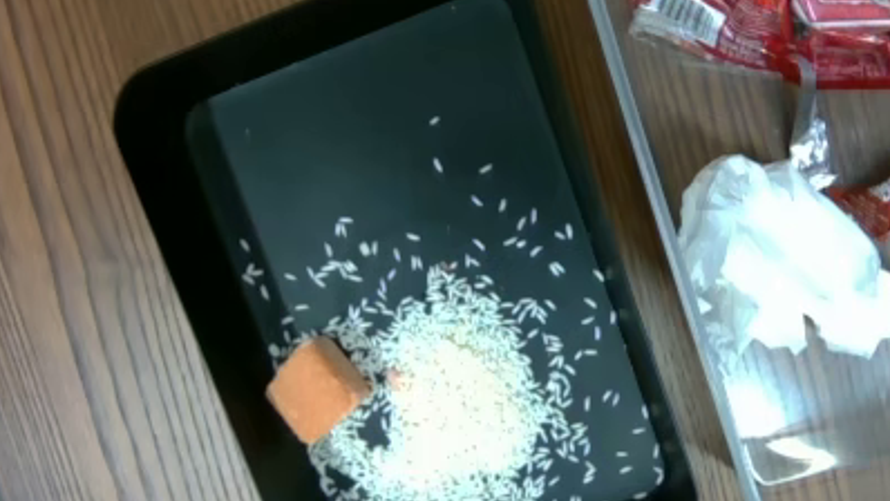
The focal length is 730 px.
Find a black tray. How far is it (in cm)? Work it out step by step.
Location: (240, 211)
Opposite edges: (211, 367), (610, 228)
Size in pixels = √((610 − 211)² + (367 − 228)²) = 423 px
Physical size ≈ 19.1 cm
Distance = focal length × physical size / size in pixels = 730 × 19.1 / 423 = 33.0 cm
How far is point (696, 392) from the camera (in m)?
0.343
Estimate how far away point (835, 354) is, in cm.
33.4
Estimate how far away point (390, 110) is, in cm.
33.3
